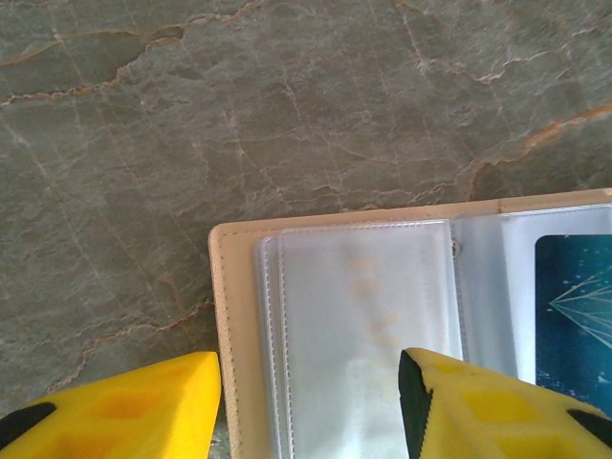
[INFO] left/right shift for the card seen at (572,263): 6.7 centimetres right.
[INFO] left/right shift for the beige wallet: 2.2 centimetres left.
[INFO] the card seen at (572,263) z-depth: 9.4 centimetres.
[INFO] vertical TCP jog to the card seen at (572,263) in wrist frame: 2.4 centimetres up.
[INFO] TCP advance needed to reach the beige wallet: 2.8 centimetres.
